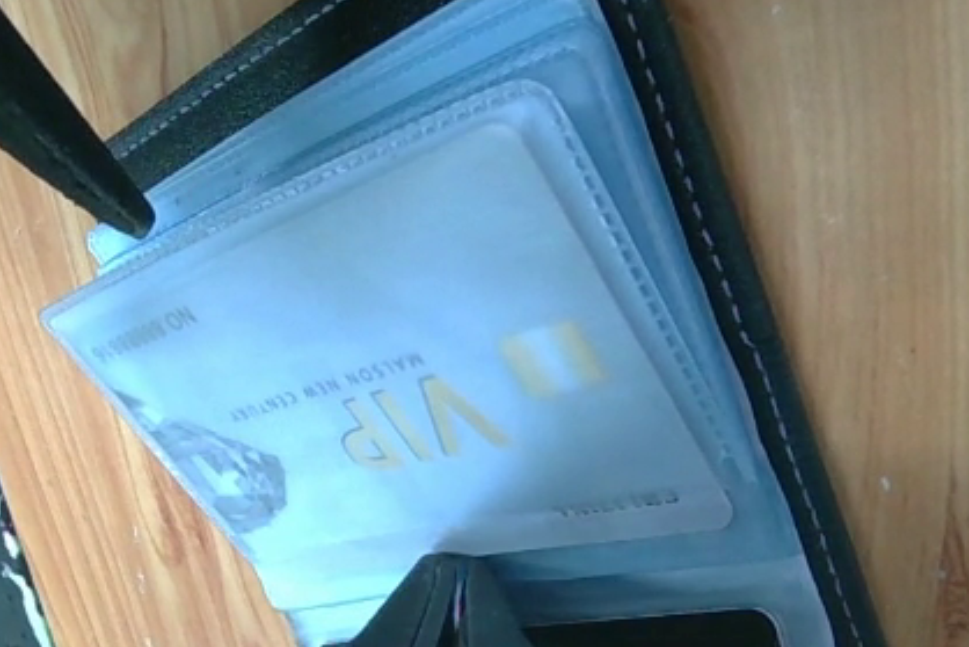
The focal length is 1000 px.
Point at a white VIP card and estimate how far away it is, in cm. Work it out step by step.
Position in the image: (369, 360)
Edge pixels: (289, 185), (450, 548)
Size in the image = √((450 - 289)² + (548 - 185)²) = 397 px
True size ≈ 5.5 cm
Depth = focal length · true size / size in the image = 1000 · 5.5 / 397 = 13.9 cm
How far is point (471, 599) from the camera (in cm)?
12.4
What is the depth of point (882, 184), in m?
0.102
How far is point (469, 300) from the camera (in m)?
0.116
